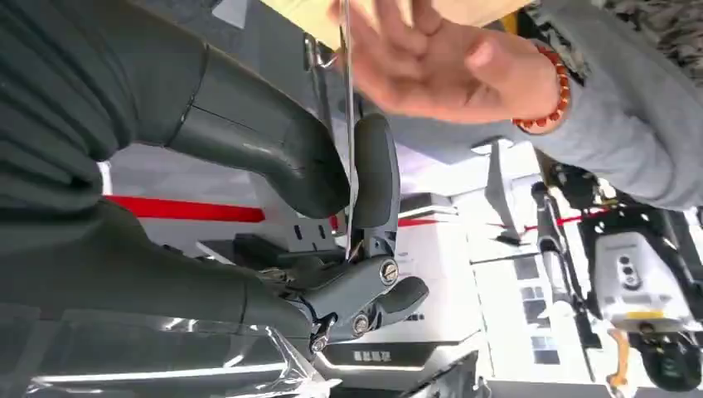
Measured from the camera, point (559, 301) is one hundred fifty-nine centimetres away.
